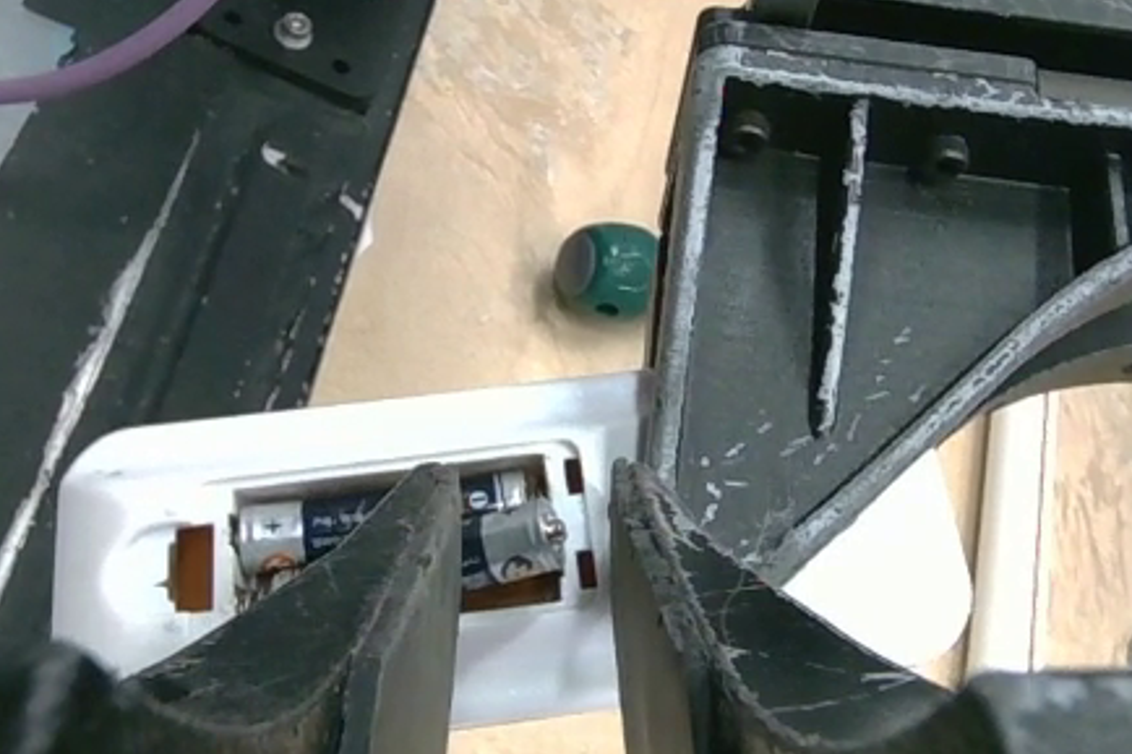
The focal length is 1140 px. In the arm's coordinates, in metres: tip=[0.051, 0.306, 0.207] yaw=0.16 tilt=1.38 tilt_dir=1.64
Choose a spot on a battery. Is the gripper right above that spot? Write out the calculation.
Battery: at (288, 528)
Where the gripper would land: (500, 518)
Gap right in the picture ≈ -0.024 m
Gap up in the picture ≈ 0.001 m
Picture right, in the arm's axes = (cos(yaw), sin(yaw)) = (cos(0.16), sin(0.16)) = (0.987, 0.159)
Picture up, in the arm's axes = (-sin(yaw), cos(yaw)) = (-0.159, 0.987)
Move = gap right × picture right + gap up × picture up = -0.024 × (0.987, 0.159) + 0.001 × (-0.159, 0.987) = (-0.024, -0.003) m
Target = tip + move = (0.051, 0.306) + (-0.024, -0.003) = (0.027, 0.303) m
Length of the move = √((-0.024)² + (-0.003)²) = 0.024 m
Lined up (within 0.02 m)? 0.024 ≥ 0.02, so no
